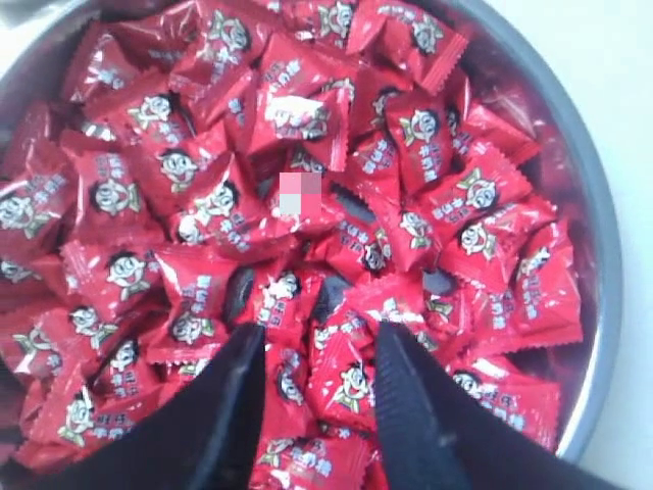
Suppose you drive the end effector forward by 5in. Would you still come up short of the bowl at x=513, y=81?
no
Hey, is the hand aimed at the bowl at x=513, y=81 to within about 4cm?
no
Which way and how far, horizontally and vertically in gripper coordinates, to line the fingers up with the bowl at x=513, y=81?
2.8in right; 2.2in up
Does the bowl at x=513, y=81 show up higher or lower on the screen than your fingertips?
higher
